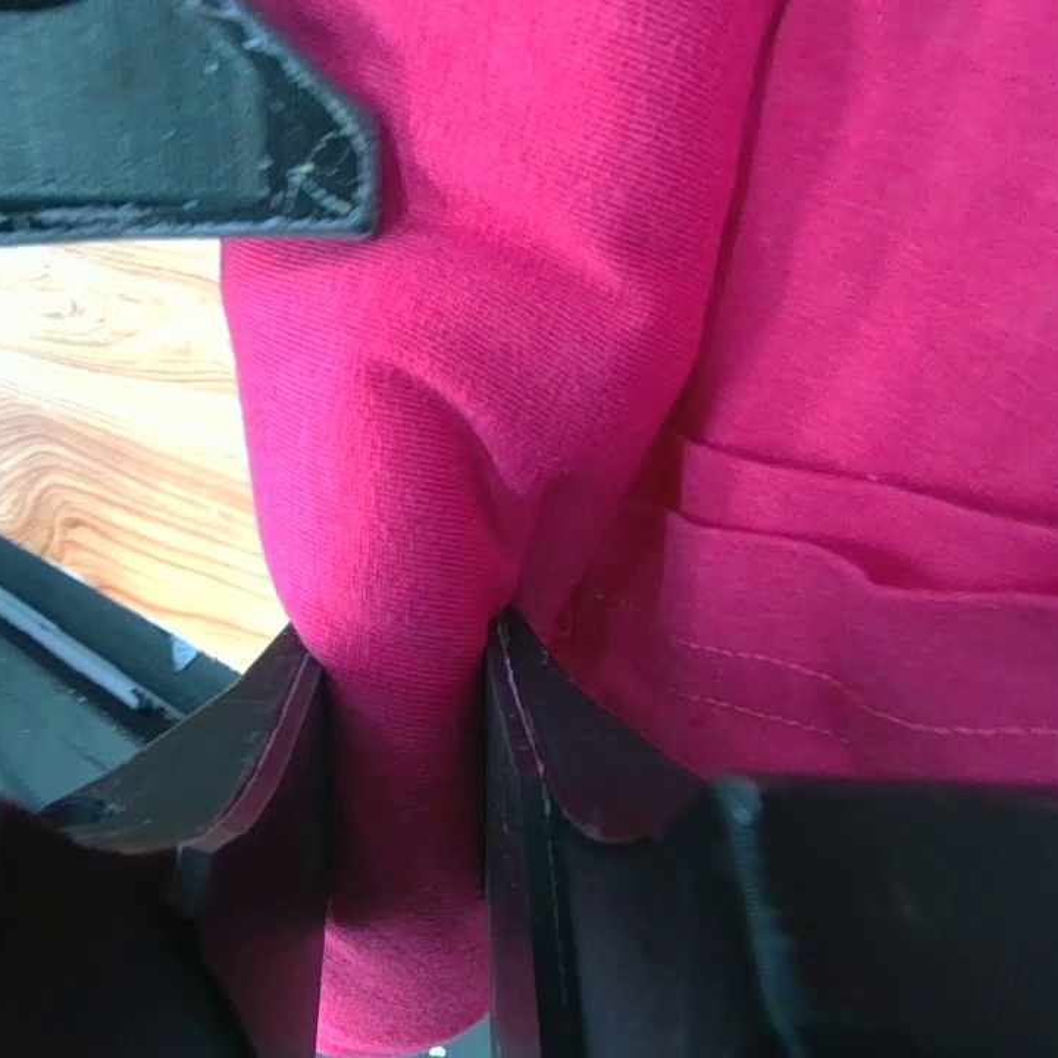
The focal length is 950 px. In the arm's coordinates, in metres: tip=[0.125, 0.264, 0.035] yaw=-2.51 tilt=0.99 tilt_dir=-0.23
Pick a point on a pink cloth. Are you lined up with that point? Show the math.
Pink cloth: pixel (819, 369)
Spot straight below the gripper: (503, 602)
Offset right in the picture ≈ 0.052 m
Offset up in the picture ≈ 0.042 m
Picture right, in the arm's axes = (cos(yaw), sin(yaw)) = (cos(-2.51), sin(-2.51)) = (-0.807, -0.590)
Picture up, in the arm's axes = (-sin(yaw), cos(yaw)) = (0.590, -0.807)
Move = offset right × picture right + offset up × picture up = 0.052 × (-0.807, -0.590) + 0.042 × (0.590, -0.807) = (-0.017, -0.065) m
New position = tip + move = (0.125, 0.264) + (-0.017, -0.065) = (0.108, 0.199) m
Distance to move = √((-0.017)² + (-0.065)²) = 0.067 m
Lined up (within 0.02 m)? 0.067 ≥ 0.02, so no
